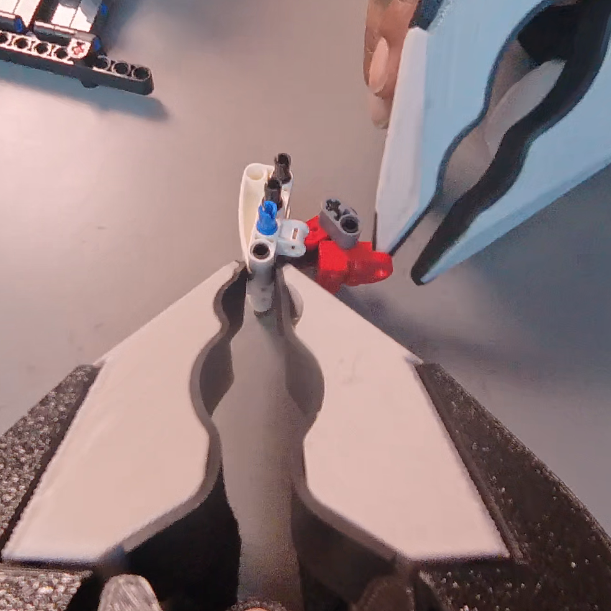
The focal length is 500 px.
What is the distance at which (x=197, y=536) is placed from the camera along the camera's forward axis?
0.223 feet

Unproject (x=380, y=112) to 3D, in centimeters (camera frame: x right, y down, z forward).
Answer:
(2.6, -6.8, 18.2)

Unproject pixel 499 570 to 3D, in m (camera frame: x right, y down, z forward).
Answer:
(0.024, 0.034, 0.064)

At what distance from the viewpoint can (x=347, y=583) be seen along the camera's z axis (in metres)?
0.072

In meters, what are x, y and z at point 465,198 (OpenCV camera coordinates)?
(0.048, -0.032, 0.159)

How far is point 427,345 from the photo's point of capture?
17.7 centimetres

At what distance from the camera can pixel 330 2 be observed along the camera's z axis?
239 millimetres

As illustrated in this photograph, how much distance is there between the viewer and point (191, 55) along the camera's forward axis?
0.215 metres

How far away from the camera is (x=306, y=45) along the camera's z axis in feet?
0.742

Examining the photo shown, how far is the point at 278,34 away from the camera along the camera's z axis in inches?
8.91

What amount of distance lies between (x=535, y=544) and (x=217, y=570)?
0.330 feet

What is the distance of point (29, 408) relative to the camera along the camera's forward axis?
0.149 metres

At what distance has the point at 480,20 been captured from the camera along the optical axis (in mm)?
130
